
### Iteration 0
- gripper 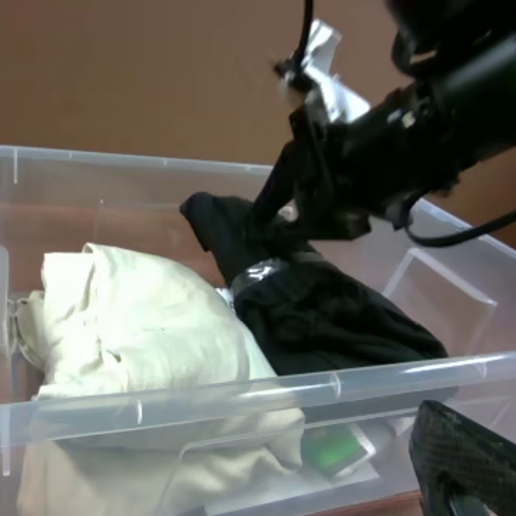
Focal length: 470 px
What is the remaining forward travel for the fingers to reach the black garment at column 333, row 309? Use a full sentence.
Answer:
To be level with the black garment at column 333, row 309, the gripper must still advance 18.0 cm.

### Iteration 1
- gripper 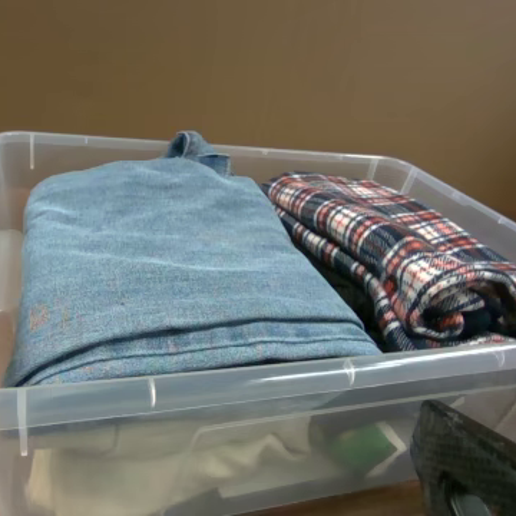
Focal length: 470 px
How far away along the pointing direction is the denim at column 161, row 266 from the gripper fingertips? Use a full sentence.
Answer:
In the gripper's forward direction, the gap from the tips to the denim at column 161, row 266 measures 15.2 cm.
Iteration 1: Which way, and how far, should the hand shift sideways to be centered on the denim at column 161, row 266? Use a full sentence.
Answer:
Relative to the jaws, the side-to-side position of the denim at column 161, row 266 is 1.6 cm left.

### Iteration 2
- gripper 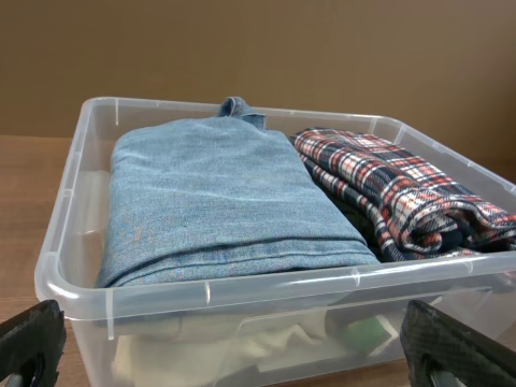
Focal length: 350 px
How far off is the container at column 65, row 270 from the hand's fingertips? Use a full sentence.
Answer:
Right now, the container at column 65, row 270 is 10.2 cm from the gripper tips.
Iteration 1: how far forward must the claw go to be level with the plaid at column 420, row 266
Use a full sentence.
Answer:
The forward distance from the fingertips along the approach axis to the plaid at column 420, row 266 is 15.5 cm.
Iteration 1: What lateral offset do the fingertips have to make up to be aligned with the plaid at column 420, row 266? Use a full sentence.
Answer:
The sideways correction needed to align the end effector with the plaid at column 420, row 266 is 12.5 cm right.
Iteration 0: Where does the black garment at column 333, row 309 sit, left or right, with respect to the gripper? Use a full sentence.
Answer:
With the gripper as reference, the black garment at column 333, row 309 sits to the right.
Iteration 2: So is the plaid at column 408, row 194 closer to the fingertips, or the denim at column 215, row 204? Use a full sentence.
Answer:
When the plaid at column 408, row 194 and the denim at column 215, row 204 are compared by distance to the fingertips, the closer is the denim.
